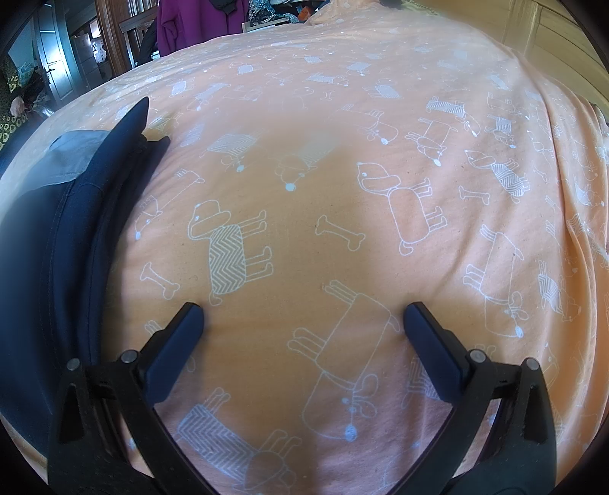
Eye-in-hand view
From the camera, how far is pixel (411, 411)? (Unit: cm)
~6.5 centimetres
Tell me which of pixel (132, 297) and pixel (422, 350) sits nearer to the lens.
Pixel (422, 350)
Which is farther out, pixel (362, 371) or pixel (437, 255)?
Pixel (437, 255)
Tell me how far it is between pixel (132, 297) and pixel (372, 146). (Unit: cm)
~16.7 centimetres
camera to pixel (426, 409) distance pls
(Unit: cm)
~6.4 centimetres
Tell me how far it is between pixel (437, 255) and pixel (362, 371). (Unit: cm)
~6.2 centimetres
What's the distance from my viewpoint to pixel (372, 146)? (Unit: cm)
~13.9 centimetres
